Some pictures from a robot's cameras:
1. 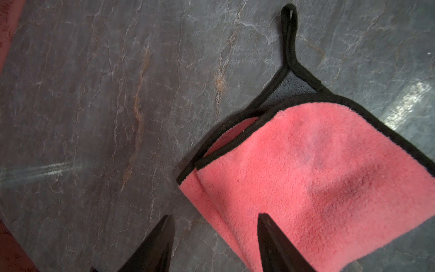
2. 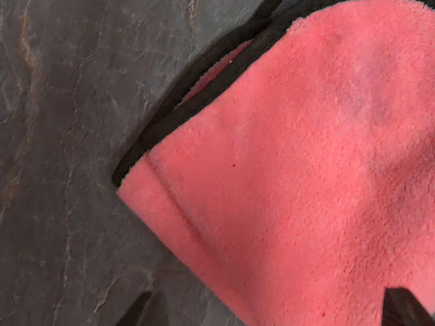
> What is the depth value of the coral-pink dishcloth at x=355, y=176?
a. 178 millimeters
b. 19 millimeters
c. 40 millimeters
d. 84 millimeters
a. 178 millimeters
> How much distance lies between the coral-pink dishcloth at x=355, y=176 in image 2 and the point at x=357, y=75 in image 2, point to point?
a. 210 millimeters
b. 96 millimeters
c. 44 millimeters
c. 44 millimeters
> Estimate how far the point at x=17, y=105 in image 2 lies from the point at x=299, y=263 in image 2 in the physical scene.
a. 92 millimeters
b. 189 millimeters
b. 189 millimeters
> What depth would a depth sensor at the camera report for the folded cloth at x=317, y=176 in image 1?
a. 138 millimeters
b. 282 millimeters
a. 138 millimeters
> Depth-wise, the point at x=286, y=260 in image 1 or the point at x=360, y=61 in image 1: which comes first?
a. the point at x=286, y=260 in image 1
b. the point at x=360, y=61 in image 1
a. the point at x=286, y=260 in image 1
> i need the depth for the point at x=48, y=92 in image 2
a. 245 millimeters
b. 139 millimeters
a. 245 millimeters
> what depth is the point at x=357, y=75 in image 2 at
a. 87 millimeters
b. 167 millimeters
b. 167 millimeters
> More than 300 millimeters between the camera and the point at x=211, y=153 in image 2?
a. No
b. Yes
a. No
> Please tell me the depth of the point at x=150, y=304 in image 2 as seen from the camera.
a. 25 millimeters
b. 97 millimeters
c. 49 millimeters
b. 97 millimeters
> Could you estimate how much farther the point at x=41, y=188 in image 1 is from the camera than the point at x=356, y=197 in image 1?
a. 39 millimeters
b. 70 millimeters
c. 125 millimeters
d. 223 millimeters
c. 125 millimeters
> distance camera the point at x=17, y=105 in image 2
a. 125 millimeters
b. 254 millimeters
b. 254 millimeters
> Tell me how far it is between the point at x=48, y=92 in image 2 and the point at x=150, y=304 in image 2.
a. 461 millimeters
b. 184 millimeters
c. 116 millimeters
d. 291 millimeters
b. 184 millimeters
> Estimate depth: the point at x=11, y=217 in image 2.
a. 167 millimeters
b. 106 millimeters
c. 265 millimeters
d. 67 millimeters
c. 265 millimeters
